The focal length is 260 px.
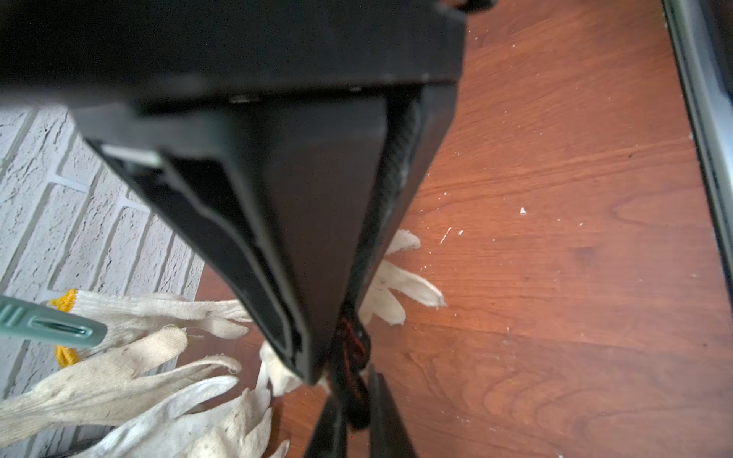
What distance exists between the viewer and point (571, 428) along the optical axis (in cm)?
18.1

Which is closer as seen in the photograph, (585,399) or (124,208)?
(585,399)

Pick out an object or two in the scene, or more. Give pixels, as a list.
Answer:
- teal peg (51,326)

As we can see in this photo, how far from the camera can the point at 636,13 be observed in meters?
0.228

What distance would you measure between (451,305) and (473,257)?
4.8 centimetres

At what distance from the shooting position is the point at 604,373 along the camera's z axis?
0.587 ft

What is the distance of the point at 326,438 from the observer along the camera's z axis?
6.4 cm

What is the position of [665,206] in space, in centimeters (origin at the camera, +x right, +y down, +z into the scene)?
(21.9, -2.1, 18.5)

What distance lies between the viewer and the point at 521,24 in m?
0.289

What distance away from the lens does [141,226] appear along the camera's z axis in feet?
1.677

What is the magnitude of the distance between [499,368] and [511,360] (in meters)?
0.011

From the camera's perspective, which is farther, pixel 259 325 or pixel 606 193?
pixel 606 193

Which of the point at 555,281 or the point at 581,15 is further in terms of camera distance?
the point at 581,15

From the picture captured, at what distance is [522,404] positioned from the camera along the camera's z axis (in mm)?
199

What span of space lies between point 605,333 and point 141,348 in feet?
1.309

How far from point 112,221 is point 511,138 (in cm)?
65.5

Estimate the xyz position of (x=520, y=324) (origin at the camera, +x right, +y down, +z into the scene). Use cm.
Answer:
(13.3, 6.9, 21.4)

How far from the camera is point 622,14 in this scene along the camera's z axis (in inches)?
9.21
